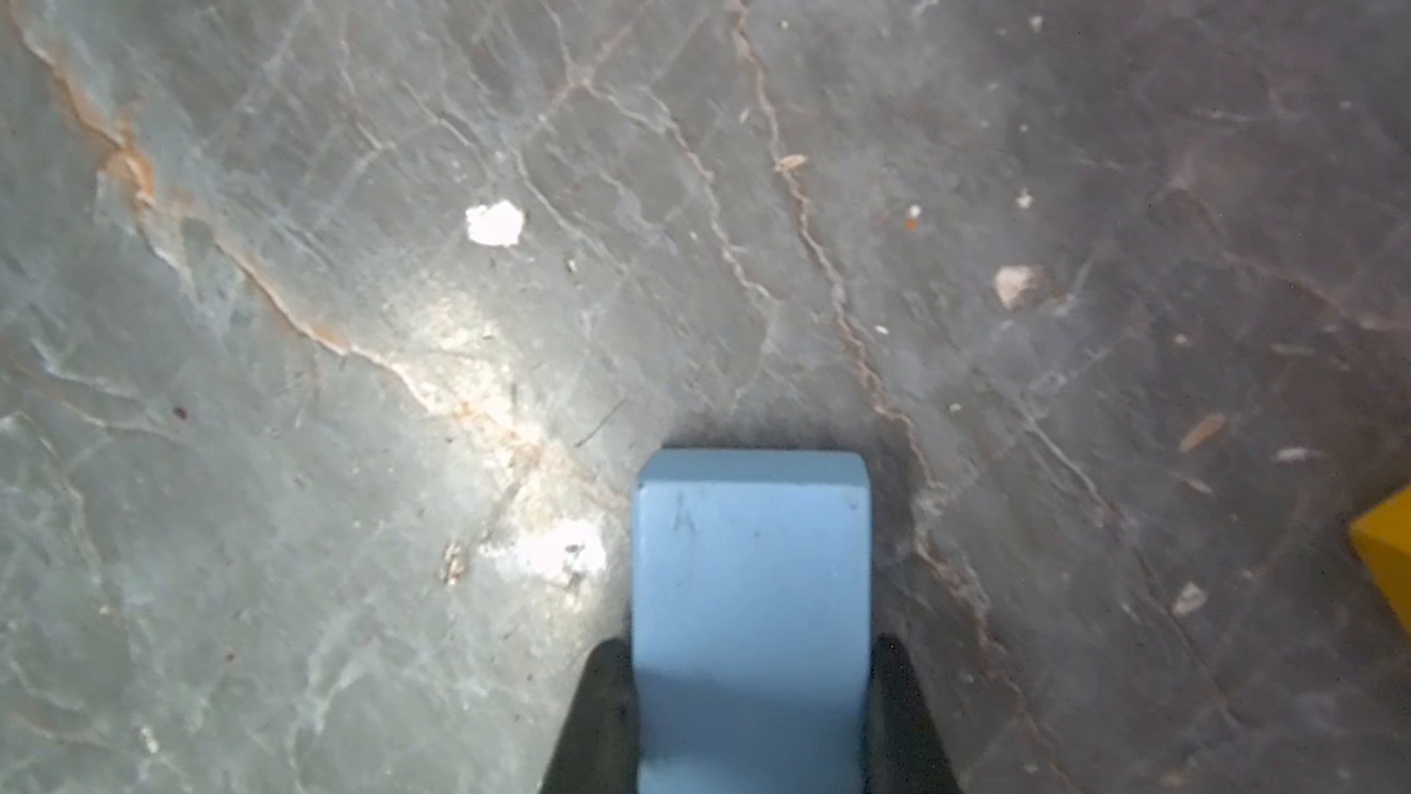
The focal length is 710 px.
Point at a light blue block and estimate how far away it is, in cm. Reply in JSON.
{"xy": [748, 524], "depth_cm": 8.4}
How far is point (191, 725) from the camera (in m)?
0.106
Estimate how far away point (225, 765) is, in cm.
10.5
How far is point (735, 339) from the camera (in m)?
0.100
